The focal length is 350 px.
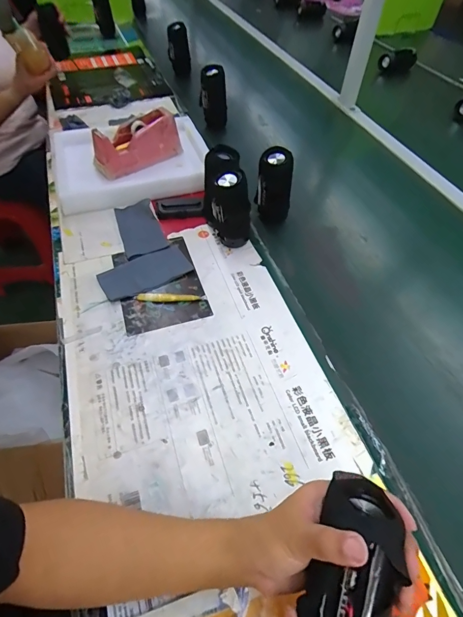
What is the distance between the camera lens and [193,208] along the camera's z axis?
0.765 meters

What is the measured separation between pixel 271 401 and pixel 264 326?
13.1cm

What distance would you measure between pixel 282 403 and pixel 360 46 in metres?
1.113

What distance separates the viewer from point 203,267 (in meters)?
0.676

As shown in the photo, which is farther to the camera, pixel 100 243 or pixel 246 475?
pixel 100 243

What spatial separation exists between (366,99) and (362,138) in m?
0.207

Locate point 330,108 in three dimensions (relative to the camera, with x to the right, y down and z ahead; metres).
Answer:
(0.388, -0.782, 1.384)

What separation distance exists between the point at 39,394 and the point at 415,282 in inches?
43.15

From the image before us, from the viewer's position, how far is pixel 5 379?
40.86 inches

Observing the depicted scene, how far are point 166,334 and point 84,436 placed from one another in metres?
0.191

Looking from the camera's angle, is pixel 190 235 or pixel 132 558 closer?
pixel 132 558

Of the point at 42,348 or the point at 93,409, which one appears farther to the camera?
the point at 42,348

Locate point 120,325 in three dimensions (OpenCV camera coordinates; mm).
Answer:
(-186, 29, 589)

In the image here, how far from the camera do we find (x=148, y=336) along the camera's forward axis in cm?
57.6

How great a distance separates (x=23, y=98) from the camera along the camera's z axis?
44.85 inches

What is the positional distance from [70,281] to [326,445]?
1.691ft

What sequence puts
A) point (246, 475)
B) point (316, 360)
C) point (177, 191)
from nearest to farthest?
1. point (246, 475)
2. point (316, 360)
3. point (177, 191)

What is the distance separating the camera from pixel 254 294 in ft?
2.085

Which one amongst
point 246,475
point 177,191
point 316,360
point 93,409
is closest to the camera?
point 246,475

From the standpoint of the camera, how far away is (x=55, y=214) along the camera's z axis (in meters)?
0.756

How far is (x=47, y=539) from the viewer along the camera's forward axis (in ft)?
1.119

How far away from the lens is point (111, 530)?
1.160 ft

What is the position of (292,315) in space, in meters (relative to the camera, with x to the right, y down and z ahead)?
(0.104, 0.012, 0.603)
